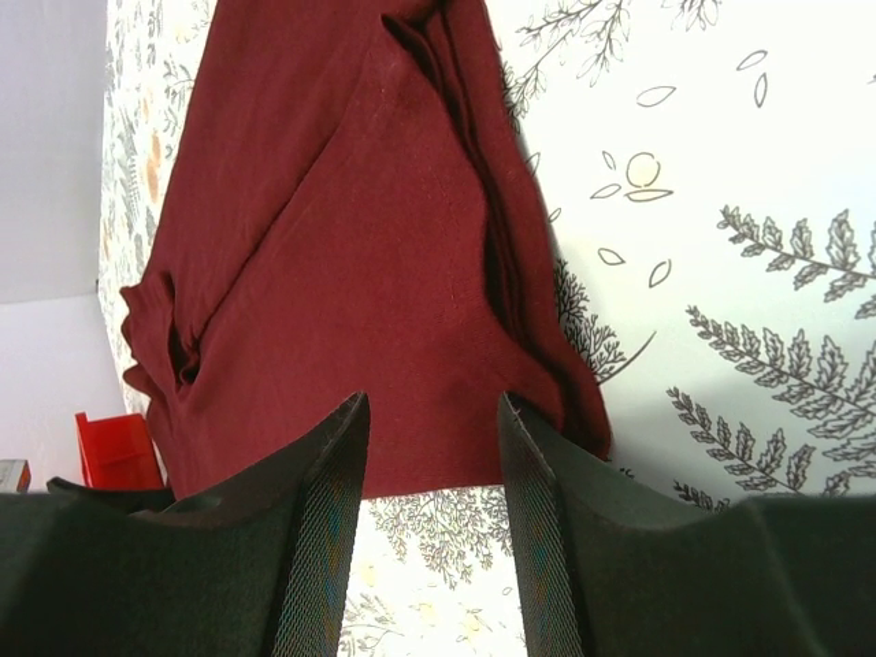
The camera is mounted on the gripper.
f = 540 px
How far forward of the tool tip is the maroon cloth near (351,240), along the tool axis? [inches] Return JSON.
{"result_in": 2.7}
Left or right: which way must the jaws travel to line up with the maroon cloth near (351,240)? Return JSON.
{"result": "left"}
